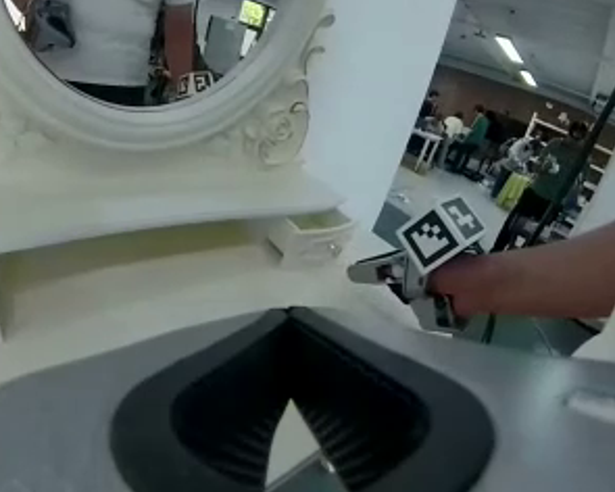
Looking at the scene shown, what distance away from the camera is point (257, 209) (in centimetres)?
47.0

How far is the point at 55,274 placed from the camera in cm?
33.5

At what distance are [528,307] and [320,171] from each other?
1.773ft

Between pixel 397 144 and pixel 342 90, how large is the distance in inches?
16.77

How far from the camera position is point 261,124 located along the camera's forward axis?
511mm

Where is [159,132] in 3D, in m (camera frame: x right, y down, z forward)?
(-0.206, -0.152, 0.387)

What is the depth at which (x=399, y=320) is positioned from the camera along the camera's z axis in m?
0.516

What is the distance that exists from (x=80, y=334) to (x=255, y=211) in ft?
0.925

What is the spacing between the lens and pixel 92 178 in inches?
14.42

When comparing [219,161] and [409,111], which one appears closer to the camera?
[219,161]

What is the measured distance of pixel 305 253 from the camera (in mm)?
523

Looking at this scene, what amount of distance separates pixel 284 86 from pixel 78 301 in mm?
455

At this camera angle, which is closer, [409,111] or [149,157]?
[149,157]

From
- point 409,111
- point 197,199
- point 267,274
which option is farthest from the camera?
point 409,111

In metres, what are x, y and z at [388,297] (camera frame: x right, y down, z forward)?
(0.141, 0.091, 0.561)

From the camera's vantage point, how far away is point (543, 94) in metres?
4.630

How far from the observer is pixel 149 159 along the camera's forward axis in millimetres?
412

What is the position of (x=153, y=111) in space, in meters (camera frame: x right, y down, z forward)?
(-0.215, -0.180, 0.375)

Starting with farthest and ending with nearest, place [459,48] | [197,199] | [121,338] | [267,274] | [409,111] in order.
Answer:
1. [459,48]
2. [409,111]
3. [267,274]
4. [197,199]
5. [121,338]

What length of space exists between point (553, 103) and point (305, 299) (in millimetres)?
6589

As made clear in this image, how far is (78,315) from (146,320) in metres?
0.080

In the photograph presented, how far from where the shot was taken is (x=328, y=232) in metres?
0.530

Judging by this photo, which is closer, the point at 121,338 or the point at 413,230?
the point at 121,338
